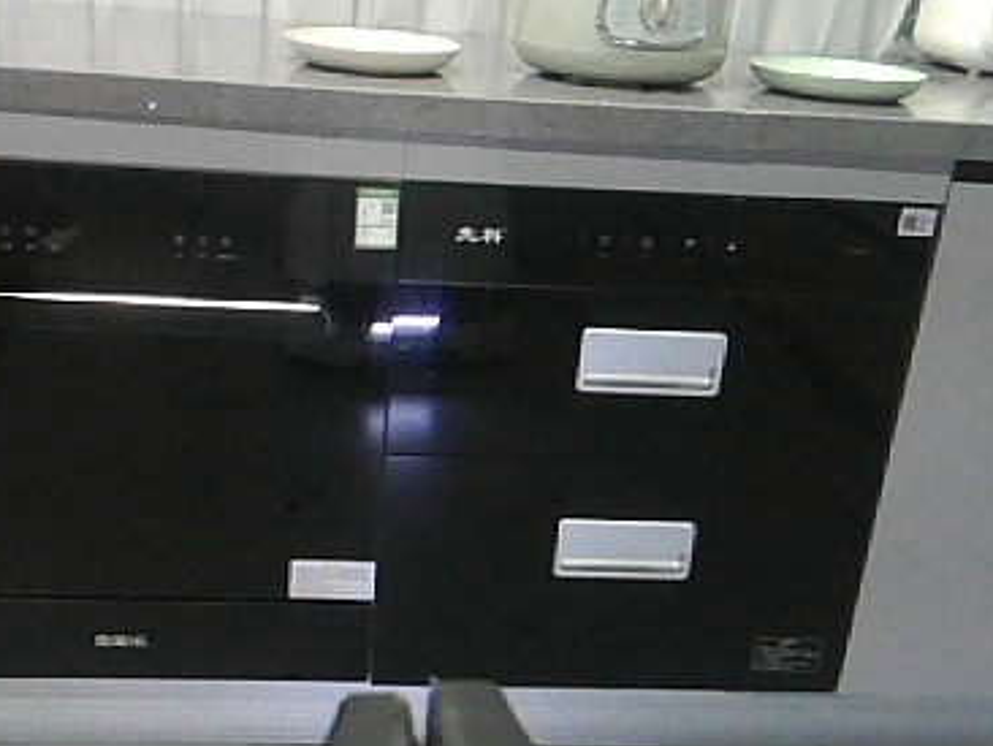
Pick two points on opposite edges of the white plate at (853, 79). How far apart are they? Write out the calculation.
Actual span ≈ 17.9 cm
Edge pixels: (754, 71), (922, 85)
Apparent span = √((922 − 754)² + (85 − 71)²) = 169 px
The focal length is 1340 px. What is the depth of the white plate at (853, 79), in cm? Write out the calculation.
Distance = focal length × actual span ÷ apparent span = 1340 × 17.9 ÷ 169 = 141.9 cm
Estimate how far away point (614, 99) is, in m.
1.401
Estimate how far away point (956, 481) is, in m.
1.584
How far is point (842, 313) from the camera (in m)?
1.489
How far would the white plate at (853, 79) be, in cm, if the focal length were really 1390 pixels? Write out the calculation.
Distance = focal length × actual span ÷ apparent span = 1390 × 17.9 ÷ 169 = 147.2 cm
